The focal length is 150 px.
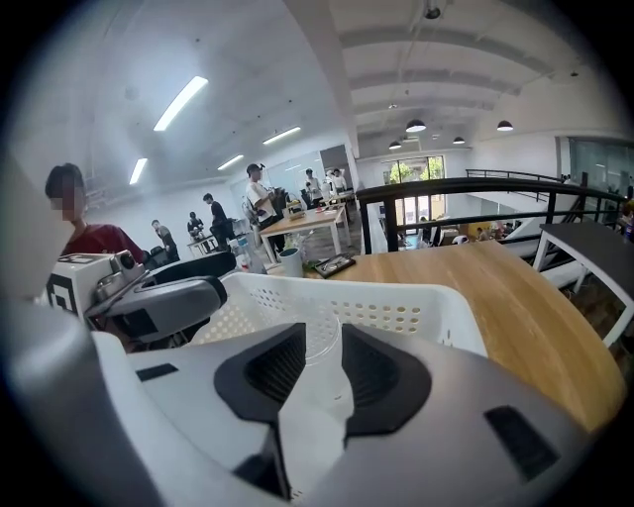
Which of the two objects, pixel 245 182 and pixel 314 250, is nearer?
pixel 314 250

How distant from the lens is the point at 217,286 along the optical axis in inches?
3.28

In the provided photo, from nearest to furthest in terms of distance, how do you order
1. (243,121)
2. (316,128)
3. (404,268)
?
(404,268), (243,121), (316,128)

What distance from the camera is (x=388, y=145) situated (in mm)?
5059

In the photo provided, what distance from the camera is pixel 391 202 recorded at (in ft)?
2.406

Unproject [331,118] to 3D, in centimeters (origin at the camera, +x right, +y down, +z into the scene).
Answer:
(30.4, -421.5, 379.4)

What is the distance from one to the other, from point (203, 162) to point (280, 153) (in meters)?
3.074

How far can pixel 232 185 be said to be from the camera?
5.559m

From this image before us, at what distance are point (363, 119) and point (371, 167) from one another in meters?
2.174

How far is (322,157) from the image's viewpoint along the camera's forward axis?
4600 millimetres

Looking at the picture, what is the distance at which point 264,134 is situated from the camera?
13.734ft

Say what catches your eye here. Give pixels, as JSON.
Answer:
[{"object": "cup", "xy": [322, 341]}]

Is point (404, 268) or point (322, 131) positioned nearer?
point (404, 268)

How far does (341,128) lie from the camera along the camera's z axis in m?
3.947

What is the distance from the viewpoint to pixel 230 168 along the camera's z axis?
5149mm

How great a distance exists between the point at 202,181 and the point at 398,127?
802.9 centimetres

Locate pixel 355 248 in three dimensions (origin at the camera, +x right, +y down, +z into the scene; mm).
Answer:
(588, -73, 2594)

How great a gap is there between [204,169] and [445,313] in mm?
7100
